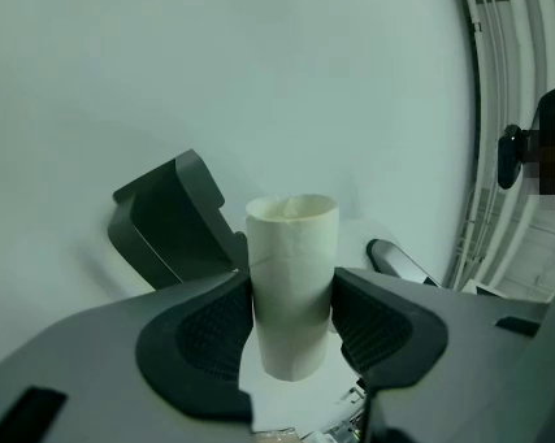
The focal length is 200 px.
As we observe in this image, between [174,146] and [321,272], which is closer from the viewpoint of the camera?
[321,272]

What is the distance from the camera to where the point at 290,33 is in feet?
0.574

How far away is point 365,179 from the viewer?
13.95 inches

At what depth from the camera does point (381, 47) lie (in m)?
0.249

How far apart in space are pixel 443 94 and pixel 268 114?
68.8cm

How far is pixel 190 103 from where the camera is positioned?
16.7 centimetres

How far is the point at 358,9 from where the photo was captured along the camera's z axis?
196 millimetres

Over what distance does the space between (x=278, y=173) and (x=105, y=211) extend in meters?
0.206

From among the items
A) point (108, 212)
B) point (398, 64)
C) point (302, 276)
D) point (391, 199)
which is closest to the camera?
point (302, 276)

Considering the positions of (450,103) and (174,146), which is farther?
(450,103)

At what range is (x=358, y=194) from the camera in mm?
356

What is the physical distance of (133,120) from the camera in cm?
14.8

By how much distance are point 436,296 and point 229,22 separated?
274mm

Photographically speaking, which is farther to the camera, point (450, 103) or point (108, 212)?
point (450, 103)

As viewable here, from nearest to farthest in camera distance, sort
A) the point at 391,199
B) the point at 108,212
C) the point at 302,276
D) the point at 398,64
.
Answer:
the point at 302,276
the point at 108,212
the point at 398,64
the point at 391,199

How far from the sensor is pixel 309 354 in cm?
10.3

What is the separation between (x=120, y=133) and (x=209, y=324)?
0.190m

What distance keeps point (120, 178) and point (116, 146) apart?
0.106 feet

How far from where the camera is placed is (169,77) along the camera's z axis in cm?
14.6

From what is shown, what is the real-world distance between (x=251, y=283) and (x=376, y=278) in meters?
0.055

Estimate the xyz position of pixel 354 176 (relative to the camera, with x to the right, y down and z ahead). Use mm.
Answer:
(139, -79, 331)

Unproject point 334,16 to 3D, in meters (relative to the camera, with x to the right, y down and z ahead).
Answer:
(0.085, -0.301, 0.187)

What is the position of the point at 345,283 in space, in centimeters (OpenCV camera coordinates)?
(2.8, 2.7, 8.2)
